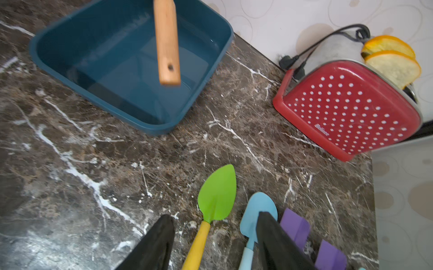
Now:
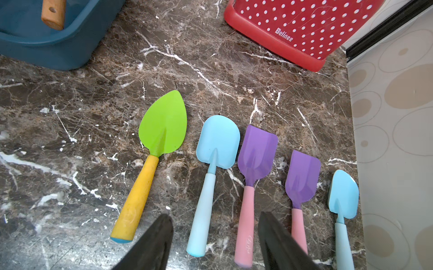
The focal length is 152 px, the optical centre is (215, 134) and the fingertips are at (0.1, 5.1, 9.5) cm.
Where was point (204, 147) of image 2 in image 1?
[246, 220]
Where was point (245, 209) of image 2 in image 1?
out of view
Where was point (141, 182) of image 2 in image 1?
[198, 247]
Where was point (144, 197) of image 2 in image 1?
[198, 263]
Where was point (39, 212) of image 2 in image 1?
[116, 256]
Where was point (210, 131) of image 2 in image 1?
[253, 207]
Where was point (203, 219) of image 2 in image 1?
out of view
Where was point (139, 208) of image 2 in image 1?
out of view
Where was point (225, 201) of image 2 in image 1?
out of view
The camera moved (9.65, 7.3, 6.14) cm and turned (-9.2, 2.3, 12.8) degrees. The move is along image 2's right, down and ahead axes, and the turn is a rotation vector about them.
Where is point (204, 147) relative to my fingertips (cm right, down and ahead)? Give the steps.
Same point in image 1: (246, 220)
Lens distortion: small
Without the rotation = (246, 220) rotated by (9.2, -2.3, -12.8) degrees = (252, 182)
Shift in x = 252 - 204 = 48 px
Pixels from centre = 252 - 215 = 37 px
Depth = (focal length * move right - pixels from centre * move ahead) / shift = (152 * 9.65 - 37 * 6.14) / 48 = (1466.8 - 227.18) / 48 = 1239.62 / 48 = 25.8 cm
Right of the camera ≈ -1.9 cm
Down from the camera ≈ 2.0 cm
From the fingertips = (right, down, depth) - fingertips = (-1.9, 2.0, 25.8) - (0.1, 5.1, 9.5) = (-2.0, -3.1, 16.3) cm
Would the fingertips close on that exact spot? no
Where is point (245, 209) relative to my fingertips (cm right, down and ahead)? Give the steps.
Same point in image 1: out of view, so can't triangulate
Estimated depth ≈ 24.3 cm
Right of the camera ≈ 4.8 cm
Down from the camera ≈ 11.3 cm
From the fingertips = (right, down, depth) - fingertips = (4.8, 11.3, 24.3) - (0.1, 5.1, 9.5) = (4.7, 6.2, 14.8) cm
Would the fingertips close on that exact spot? no
